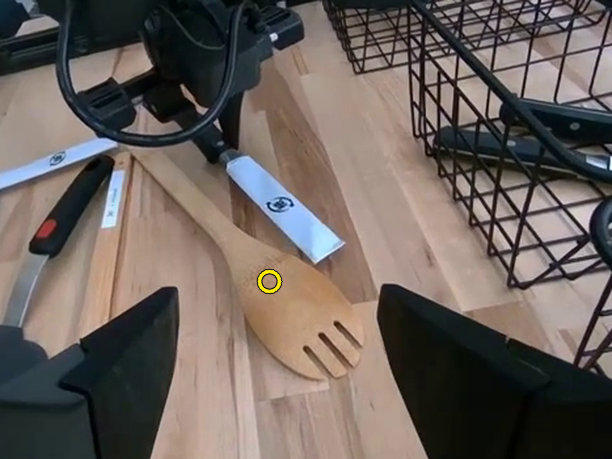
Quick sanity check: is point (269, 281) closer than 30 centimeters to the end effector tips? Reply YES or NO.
YES.
